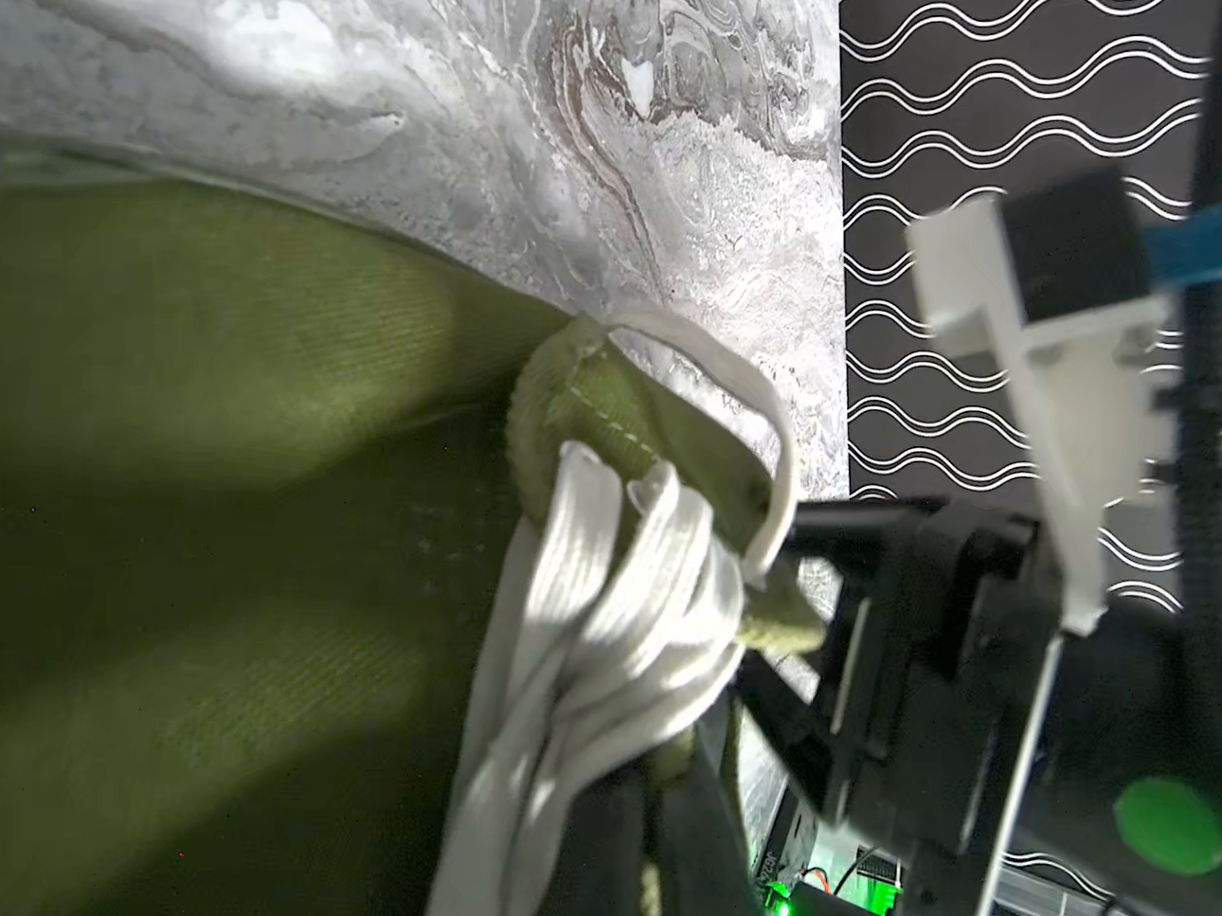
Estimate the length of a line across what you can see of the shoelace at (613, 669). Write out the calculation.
True span ≈ 3.1 cm
Opposite edges: (490, 623), (709, 705)
Span in the image = √((709 − 490)² + (705 − 623)²) = 234 px
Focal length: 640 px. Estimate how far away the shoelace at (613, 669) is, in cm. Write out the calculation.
Distance from the camera = focal length × true span / span in the image = 640 × 3.1 / 234 = 8.5 cm
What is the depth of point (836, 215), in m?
0.454
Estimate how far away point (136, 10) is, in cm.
9.3
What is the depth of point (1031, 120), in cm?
46.6
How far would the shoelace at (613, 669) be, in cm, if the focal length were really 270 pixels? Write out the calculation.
Distance from the camera = focal length × true span / span in the image = 270 × 3.1 / 234 = 3.6 cm
